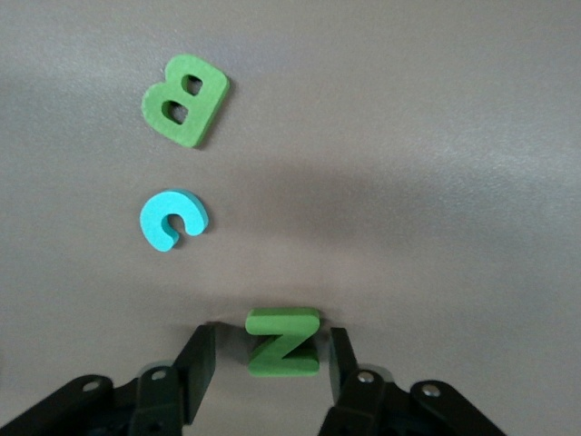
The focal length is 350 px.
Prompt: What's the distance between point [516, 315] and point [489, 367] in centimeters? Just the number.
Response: 2.8

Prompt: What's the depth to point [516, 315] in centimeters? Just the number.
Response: 15.7

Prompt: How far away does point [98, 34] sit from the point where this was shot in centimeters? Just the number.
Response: 13.0

